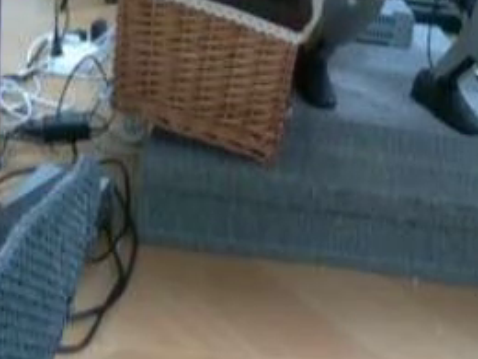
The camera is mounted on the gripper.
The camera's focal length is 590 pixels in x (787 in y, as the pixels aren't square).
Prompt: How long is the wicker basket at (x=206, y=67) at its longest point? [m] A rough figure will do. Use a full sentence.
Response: The longest side of the wicker basket at (x=206, y=67) is approximately 0.29 m.

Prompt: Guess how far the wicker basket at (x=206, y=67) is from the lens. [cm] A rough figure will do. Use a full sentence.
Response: In this image, the depth of the wicker basket at (x=206, y=67) is roughly 97 cm.

